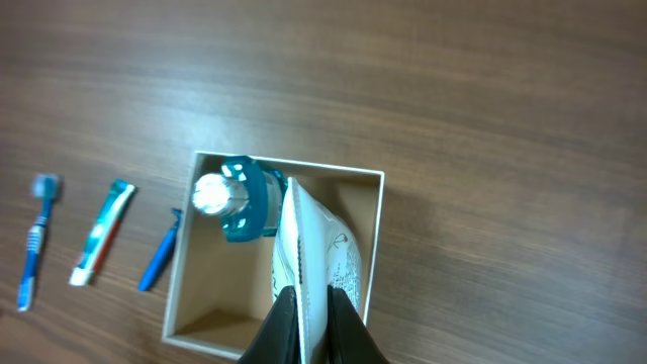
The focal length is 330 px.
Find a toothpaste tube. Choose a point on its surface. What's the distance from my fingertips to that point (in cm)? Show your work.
Where the fingertips would meet: pixel (319, 301), depth ≈ 9.5 cm
Toothpaste tube: pixel (122, 190), depth ≈ 42.8 cm
Ahead = object depth - fingertip depth = 42.8 - 9.5 = 33.3 cm
Right of the fingertips ≈ -25.9 cm
Down from the fingertips ≈ -2.2 cm
Distance = sqrt(ahead^2 + right^2 + down^2) = sqrt(33.3^2 + (-25.9)^2 + (-2.2)^2) = 42.2 cm
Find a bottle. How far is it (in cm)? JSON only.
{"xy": [239, 193], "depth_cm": 24.7}
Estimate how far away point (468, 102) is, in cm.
38.8
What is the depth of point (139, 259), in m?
0.423
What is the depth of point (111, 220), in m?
0.422
